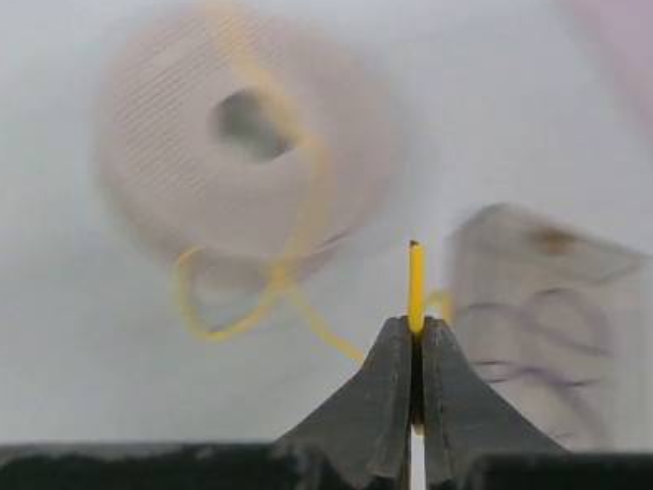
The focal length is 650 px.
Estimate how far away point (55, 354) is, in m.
0.40
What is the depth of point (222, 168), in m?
0.42
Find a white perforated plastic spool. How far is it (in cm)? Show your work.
Location: (188, 188)
Endpoints: (112, 64), (358, 224)
Size in the image = √((358 − 112)² + (224 − 64)²) = 293 px
Physical size ≈ 18.8 cm
Depth = focal length × physical size / size in the image = 650 × 18.8 / 293 = 41.7 cm
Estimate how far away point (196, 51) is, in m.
0.44
